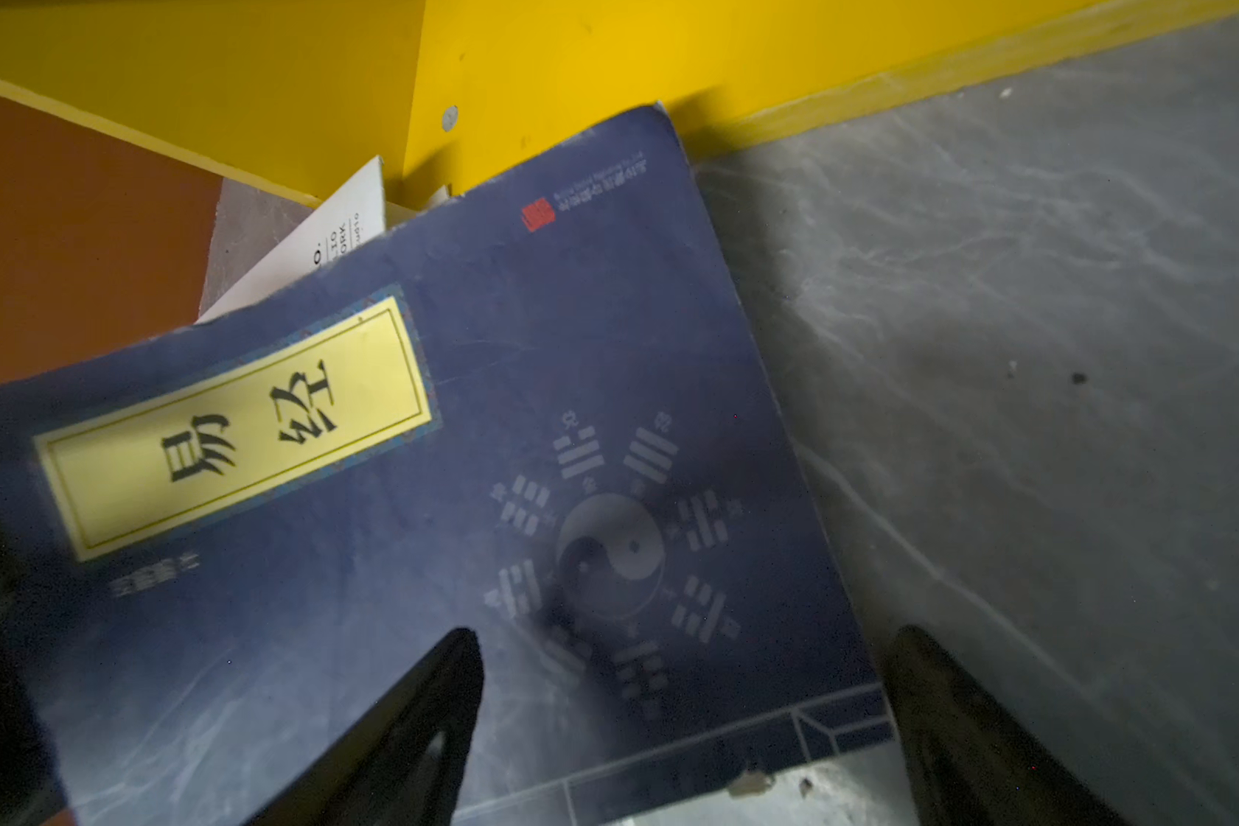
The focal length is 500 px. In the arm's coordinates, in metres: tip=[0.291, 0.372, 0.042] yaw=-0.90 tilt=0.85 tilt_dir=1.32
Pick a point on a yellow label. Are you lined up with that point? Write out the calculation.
Yellow label: pixel (170, 459)
Going straight down, the gripper lands at: (676, 653)
Error right in the image ≈ -0.114 m
Error up in the image ≈ 0.035 m
Image right, in the arm's axes = (cos(yaw), sin(yaw)) = (cos(-0.90), sin(-0.90)) = (0.622, -0.783)
Image up, in the arm's axes = (-sin(yaw), cos(yaw)) = (0.783, 0.622)
Move = error right × image right + error up × image up = -0.114 × (0.622, -0.783) + 0.035 × (0.783, 0.622) = (-0.044, 0.111) m
Goal = tip + move = (0.291, 0.372) + (-0.044, 0.111) = (0.247, 0.483) m
Distance to move = √((-0.044)² + 0.111²) = 0.119 m
Lined up (within 0.02 m)? 0.119 ≥ 0.02, so no
